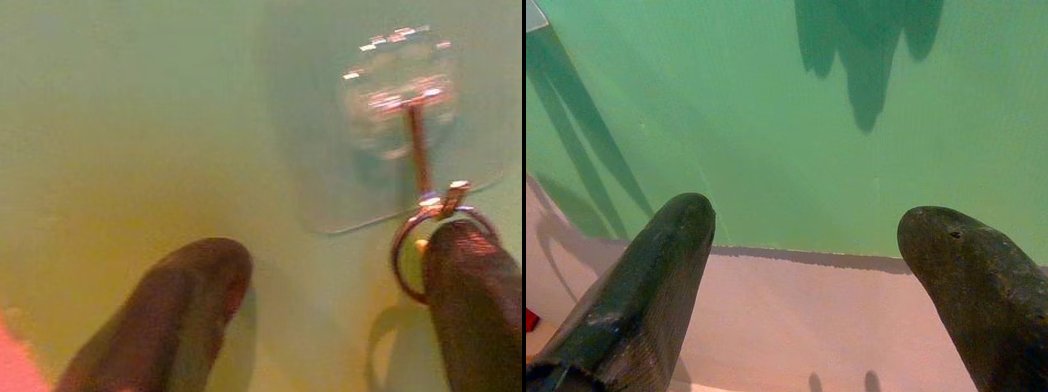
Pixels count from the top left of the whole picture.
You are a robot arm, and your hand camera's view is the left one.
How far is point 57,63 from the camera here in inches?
3.42

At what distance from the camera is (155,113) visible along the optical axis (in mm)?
91

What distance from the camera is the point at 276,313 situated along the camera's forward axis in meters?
0.109

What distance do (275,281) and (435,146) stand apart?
46mm

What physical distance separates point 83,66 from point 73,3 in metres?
0.010

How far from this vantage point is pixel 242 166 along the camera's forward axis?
9.6cm

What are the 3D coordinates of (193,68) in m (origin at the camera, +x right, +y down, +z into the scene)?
(-0.013, -0.024, 0.089)

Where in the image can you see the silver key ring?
(422, 255)

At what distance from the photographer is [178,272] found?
8.3 cm

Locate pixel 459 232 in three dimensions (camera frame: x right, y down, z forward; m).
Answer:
(0.043, 0.008, 0.096)

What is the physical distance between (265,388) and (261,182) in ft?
0.180

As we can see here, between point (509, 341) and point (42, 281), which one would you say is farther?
point (42, 281)

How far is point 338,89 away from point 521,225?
5.8cm

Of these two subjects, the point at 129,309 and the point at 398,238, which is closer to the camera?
the point at 129,309

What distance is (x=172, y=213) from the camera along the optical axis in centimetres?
9.9

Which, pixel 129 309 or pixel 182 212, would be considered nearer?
pixel 129 309

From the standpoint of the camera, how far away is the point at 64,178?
0.095 metres

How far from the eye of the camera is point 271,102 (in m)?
0.091
